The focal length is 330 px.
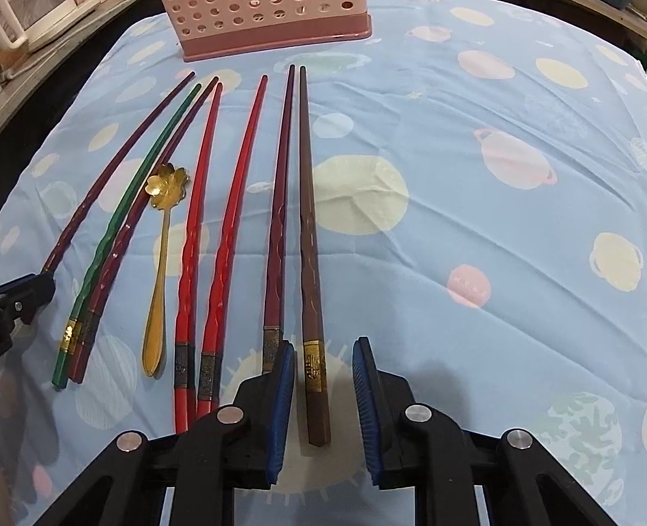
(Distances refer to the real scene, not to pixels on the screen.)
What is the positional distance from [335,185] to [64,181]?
0.745ft

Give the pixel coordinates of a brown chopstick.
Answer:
(307,241)

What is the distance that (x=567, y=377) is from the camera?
106mm

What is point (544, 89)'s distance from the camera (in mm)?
188

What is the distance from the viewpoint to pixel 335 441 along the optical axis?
0.110 meters

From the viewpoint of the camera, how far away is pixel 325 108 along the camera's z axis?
7.60 inches

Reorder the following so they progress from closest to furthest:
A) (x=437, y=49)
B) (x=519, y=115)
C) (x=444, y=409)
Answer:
(x=444, y=409) → (x=519, y=115) → (x=437, y=49)

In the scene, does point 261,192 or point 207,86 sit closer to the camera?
point 261,192

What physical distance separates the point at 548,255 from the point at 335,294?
101mm

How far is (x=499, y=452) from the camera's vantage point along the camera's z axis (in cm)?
5.9

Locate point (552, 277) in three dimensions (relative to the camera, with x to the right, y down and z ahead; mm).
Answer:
(104, 6, 126)

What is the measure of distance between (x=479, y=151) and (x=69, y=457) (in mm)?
274

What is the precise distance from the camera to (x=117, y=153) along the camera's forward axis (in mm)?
209

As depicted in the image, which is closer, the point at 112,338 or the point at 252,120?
the point at 112,338

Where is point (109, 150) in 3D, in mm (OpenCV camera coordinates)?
(-169, -90, 215)

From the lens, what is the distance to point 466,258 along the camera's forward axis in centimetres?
13.6

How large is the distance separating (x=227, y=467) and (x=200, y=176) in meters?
0.156

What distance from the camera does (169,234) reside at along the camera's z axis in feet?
0.540
